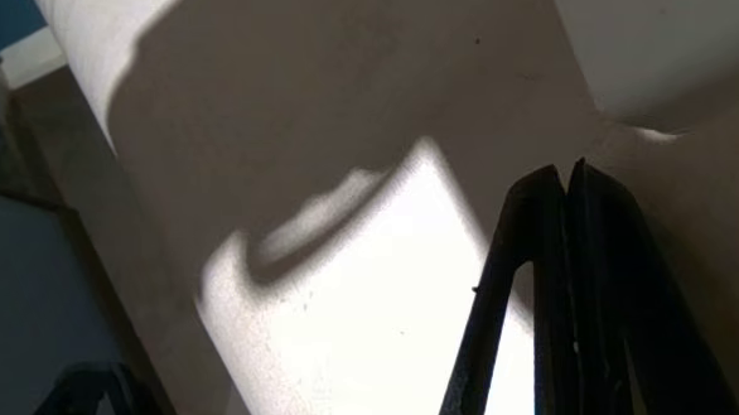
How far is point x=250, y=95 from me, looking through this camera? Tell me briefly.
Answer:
It's roughly 20.5 centimeters from the lens.
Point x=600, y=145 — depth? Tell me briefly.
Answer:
Somewhere near 14.4 centimeters.
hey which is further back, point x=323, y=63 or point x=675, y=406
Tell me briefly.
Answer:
The farther one is point x=323, y=63.
